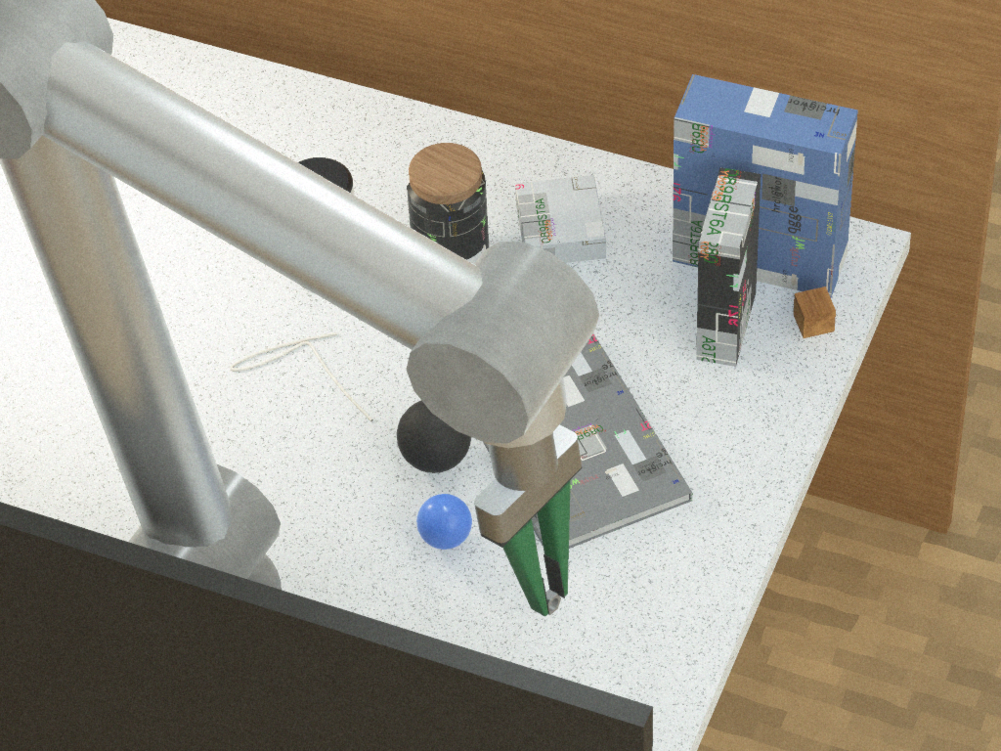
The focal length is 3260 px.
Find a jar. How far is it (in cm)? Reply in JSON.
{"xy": [449, 198], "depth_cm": 293.7}
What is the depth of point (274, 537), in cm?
275.0
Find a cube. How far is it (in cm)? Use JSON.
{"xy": [814, 312], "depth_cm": 296.4}
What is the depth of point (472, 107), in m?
3.623
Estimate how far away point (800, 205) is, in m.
2.930
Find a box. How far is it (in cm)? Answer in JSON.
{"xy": [788, 167], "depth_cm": 289.7}
